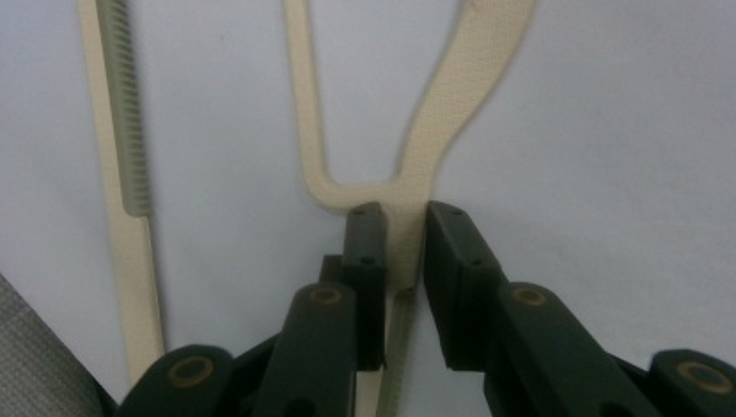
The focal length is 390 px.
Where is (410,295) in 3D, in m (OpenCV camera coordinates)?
(0.010, 0.021, 0.094)

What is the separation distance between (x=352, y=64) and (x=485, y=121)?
0.039 meters

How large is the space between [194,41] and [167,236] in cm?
5.6

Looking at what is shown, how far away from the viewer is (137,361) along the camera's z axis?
0.115 metres

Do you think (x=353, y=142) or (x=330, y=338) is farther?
(x=353, y=142)

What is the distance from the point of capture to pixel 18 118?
113mm

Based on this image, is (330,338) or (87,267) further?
(87,267)

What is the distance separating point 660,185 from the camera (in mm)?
102

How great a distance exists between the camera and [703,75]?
9.8 centimetres

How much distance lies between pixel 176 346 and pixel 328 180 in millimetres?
67

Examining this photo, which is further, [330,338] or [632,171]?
[632,171]

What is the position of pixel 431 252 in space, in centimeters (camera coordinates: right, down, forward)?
(1.4, 1.0, 8.6)

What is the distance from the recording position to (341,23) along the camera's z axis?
4.10 inches

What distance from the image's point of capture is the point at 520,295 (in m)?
0.067

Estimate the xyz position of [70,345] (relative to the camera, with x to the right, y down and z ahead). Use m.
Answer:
(-0.092, 0.042, 0.118)

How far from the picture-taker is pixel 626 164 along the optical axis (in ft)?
0.335

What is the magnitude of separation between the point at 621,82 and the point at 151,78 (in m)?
0.128

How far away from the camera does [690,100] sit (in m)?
0.099

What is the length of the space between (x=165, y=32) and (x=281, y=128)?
0.140 feet

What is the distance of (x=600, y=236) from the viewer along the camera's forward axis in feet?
0.342

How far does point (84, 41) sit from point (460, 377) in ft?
0.472
